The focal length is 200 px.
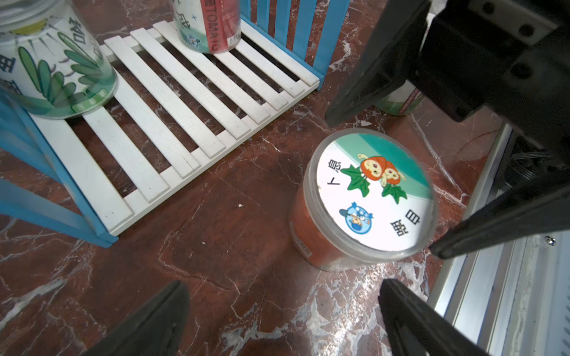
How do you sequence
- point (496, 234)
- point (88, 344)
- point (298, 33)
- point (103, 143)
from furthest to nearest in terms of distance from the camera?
point (298, 33) > point (103, 143) > point (88, 344) > point (496, 234)

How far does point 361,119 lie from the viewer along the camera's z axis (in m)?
0.271

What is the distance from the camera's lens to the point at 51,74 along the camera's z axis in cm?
16.1

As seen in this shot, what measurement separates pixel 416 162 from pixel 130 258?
0.230 meters

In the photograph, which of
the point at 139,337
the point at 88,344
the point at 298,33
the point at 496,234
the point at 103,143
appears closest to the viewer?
the point at 139,337

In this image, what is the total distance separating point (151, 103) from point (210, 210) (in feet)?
0.475

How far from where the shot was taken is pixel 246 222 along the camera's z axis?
0.622 feet

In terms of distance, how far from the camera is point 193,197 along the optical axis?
19.3 cm

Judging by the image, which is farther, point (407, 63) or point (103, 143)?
point (103, 143)

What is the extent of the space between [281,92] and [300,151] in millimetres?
76

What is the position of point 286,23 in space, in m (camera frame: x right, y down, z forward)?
(0.004, -0.190, 0.264)

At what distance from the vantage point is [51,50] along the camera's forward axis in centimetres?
15.3

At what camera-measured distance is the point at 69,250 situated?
0.160 meters

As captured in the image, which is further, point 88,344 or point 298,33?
point 298,33

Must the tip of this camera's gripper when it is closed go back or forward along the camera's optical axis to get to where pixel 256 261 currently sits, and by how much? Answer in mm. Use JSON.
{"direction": "forward", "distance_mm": 80}

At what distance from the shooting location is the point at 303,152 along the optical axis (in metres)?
0.234

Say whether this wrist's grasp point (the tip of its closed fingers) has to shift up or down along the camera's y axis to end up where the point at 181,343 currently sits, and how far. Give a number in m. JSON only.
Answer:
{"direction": "down", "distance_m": 0.063}

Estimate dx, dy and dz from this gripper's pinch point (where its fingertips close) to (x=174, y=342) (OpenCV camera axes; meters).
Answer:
(-0.046, 0.015, -0.011)

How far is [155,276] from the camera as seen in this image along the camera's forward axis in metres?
0.161

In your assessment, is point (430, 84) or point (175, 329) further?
point (430, 84)

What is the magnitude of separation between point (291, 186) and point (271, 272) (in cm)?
8.1

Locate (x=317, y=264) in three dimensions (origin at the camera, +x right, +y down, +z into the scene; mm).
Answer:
(29, 68, 166)

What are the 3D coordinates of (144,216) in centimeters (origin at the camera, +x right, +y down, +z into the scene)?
(-12.5, 3.3, 17.9)

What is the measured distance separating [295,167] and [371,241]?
0.129m

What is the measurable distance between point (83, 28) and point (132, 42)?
3.58 inches

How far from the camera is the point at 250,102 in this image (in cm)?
23.2

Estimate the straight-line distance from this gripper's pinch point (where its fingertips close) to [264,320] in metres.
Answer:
0.085
